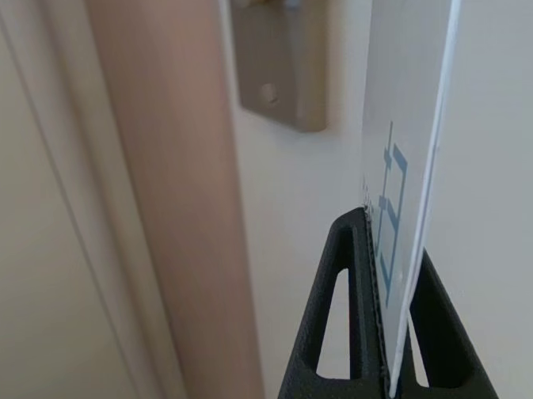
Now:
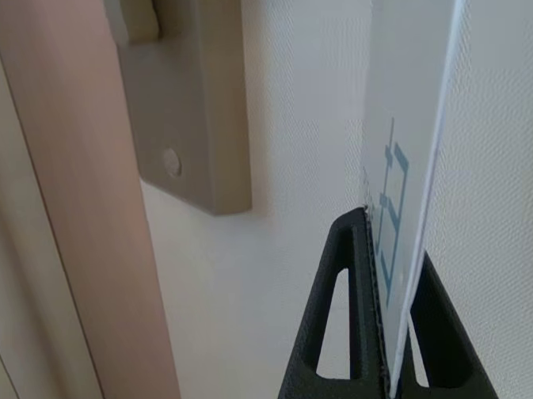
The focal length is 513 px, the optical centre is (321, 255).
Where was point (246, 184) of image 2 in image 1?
[326, 108]
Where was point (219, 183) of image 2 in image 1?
[307, 107]
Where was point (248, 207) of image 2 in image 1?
[325, 126]
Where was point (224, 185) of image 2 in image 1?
[310, 109]
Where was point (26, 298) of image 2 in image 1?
[118, 217]
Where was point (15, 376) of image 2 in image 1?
[110, 282]
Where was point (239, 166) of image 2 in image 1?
[321, 94]
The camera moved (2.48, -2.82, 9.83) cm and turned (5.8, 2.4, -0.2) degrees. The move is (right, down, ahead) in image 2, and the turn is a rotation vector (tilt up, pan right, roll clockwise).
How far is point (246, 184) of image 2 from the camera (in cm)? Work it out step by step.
Match in image 1: (326, 108)
Lens distortion: small
With the camera's turn undone = (326, 108) rotated by (-5.8, -2.4, 0.2) degrees = (305, 163)
Parallax in x = 305 - 246 = 59 px
Pixels from centre = 305 - 321 = -16 px
Depth = (focal length · move right - pixels from centre · move ahead) / parallax = (513 · 2.48 - (-16) · 9.83) / 59 = (1272.24 - (-157.28)) / 59 = 1429.52 / 59 = 24.2 cm
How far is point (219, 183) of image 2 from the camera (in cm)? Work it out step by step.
Match in image 1: (307, 107)
Lens distortion: small
With the camera's turn undone = (307, 107) rotated by (-5.8, -2.4, 0.2) degrees = (286, 162)
Parallax in x = 286 - 219 = 67 px
Pixels from centre = 286 - 321 = -35 px
Depth = (focal length · move right - pixels from centre · move ahead) / parallax = (513 · 2.48 - (-35) · 9.83) / 67 = (1272.24 - (-344.05)) / 67 = 1616.29 / 67 = 24.1 cm
